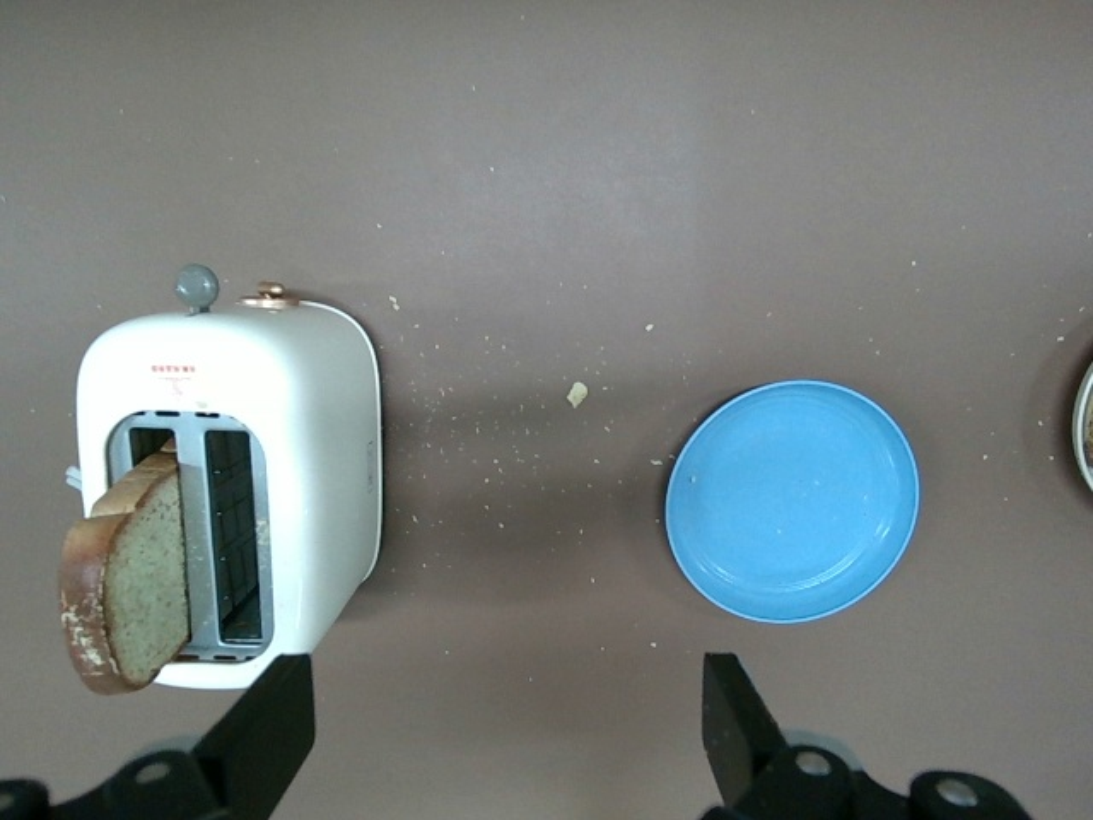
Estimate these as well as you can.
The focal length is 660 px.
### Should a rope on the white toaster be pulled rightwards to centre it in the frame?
yes

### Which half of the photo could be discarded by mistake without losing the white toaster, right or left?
right

